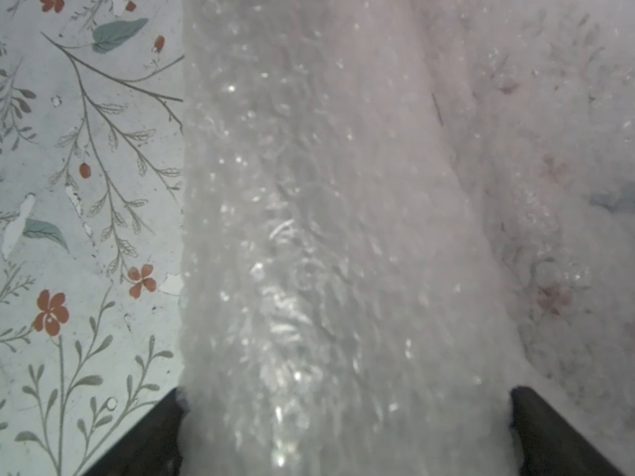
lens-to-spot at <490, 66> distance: 153 mm
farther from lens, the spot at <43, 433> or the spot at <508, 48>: The spot at <43, 433>
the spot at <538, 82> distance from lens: 147 mm
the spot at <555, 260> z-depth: 139 mm
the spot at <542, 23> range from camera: 150 mm
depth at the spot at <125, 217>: 184 mm
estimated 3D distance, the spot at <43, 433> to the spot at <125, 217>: 94 mm
